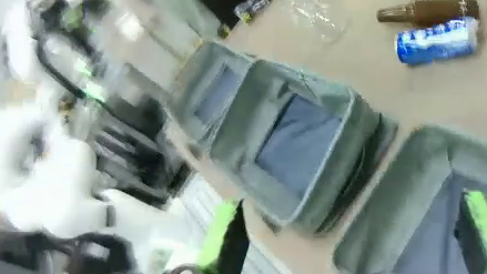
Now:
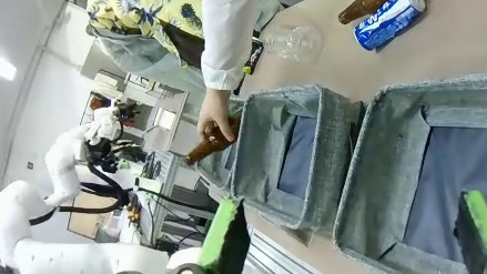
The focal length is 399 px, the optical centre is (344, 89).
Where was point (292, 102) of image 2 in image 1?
[306, 87]
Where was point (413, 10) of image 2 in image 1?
[466, 46]
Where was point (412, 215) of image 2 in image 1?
[408, 249]
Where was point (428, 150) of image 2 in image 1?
[444, 192]
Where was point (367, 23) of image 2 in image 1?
[413, 37]
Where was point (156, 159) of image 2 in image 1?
[106, 59]
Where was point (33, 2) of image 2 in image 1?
out of view
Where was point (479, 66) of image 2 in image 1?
out of view
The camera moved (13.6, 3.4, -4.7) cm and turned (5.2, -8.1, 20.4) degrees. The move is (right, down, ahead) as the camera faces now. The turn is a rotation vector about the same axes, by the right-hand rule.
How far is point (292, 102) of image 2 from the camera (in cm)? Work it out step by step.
In image 1: (306, 87)
Lens distortion: small
Corrected for the turn = (306, 87) rotated by (-5.2, 8.1, -20.4) degrees = (369, 126)
Shift in x = 369 - 292 = 77 px
Pixels from centre = 369 - 344 = 25 px
Depth = (focal length · move right - pixels from centre · move ahead) / shift = (399 · 13.6 - 25 · (-4.7)) / 77 = (5426.4 - (-117.5)) / 77 = 5543.9 / 77 = 72.0 cm
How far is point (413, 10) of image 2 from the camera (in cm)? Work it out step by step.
In image 1: (466, 46)
Lens distortion: too large to triangulate
Depth ≈ 61.3 cm
